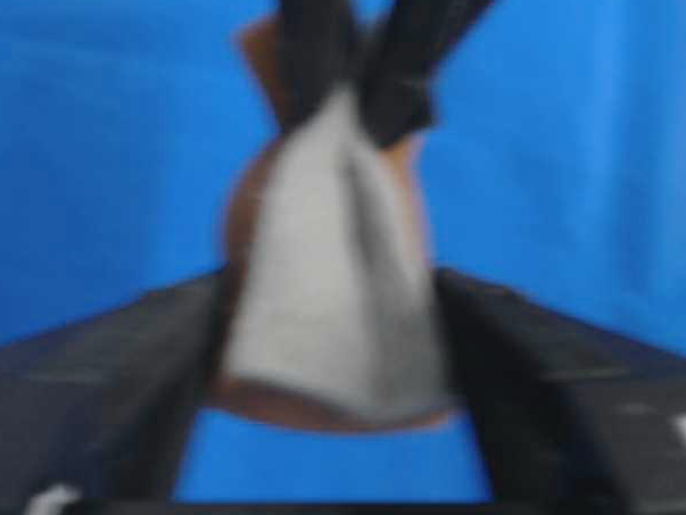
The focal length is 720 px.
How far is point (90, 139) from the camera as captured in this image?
29.6 centimetres

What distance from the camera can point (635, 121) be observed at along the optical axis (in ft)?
1.028

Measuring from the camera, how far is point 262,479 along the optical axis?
0.902 ft

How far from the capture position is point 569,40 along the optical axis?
0.319 m

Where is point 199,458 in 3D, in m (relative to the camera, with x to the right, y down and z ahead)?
(-0.025, 0.036, 0.128)

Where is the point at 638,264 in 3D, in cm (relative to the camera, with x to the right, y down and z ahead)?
(12.1, 0.3, 30.0)

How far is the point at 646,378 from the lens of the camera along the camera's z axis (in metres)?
0.079

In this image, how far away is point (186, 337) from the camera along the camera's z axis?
0.113 meters

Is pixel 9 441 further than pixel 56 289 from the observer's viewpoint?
No

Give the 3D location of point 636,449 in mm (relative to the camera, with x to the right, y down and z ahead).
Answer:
(27, 18, 68)

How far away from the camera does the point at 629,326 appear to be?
0.295m

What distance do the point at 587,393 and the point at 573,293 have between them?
0.754 feet

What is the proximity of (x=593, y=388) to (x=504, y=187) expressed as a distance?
0.768ft

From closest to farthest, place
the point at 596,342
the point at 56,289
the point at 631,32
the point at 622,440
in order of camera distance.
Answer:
the point at 622,440 → the point at 596,342 → the point at 56,289 → the point at 631,32

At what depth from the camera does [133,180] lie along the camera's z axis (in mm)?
294

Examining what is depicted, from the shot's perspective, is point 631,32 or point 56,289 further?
point 631,32

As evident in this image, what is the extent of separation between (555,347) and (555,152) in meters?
0.234

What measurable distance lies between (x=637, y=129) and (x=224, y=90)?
17.6 centimetres

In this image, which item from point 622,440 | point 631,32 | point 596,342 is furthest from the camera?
point 631,32

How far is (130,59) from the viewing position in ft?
0.998

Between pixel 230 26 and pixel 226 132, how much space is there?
0.048 m

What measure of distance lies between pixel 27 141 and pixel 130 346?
230mm
